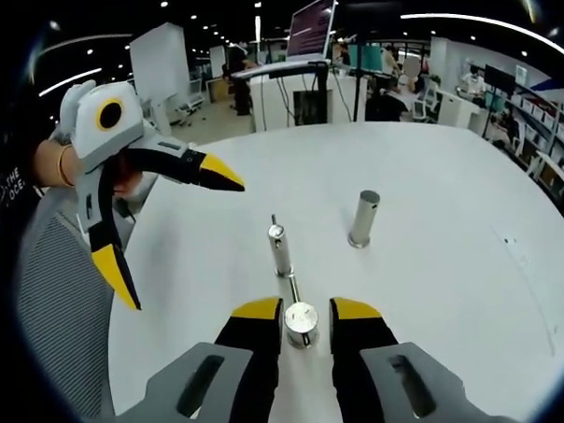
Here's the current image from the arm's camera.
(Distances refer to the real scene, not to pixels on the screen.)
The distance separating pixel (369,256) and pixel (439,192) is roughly 198 mm.
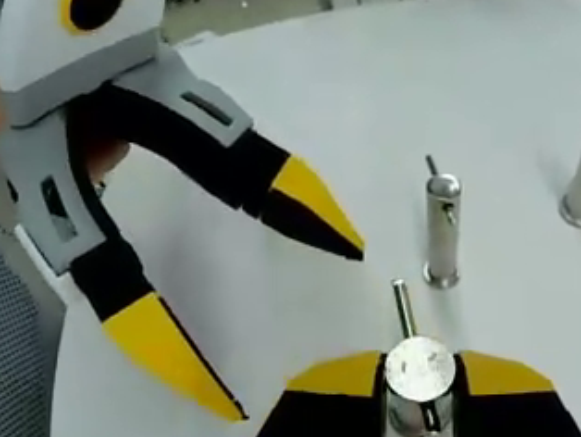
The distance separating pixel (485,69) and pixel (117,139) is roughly 288 mm.
